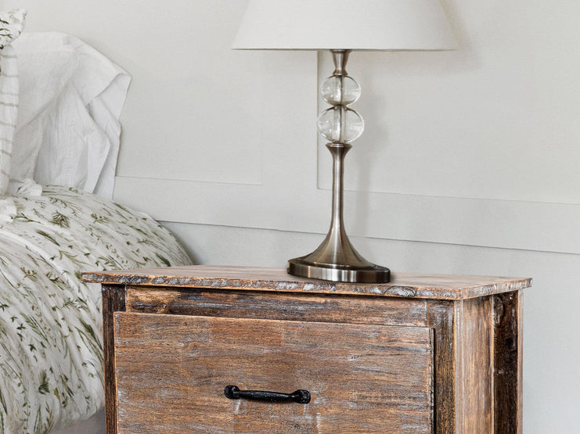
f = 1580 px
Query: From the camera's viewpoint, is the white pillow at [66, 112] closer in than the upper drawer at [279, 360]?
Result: nope
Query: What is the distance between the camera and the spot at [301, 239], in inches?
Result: 110.9 inches
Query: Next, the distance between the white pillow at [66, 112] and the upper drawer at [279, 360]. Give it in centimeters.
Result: 93.6 centimeters
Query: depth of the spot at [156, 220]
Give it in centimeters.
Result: 297.7 centimeters
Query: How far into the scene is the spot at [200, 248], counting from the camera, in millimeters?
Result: 2953 millimeters
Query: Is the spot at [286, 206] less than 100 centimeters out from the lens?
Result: nope
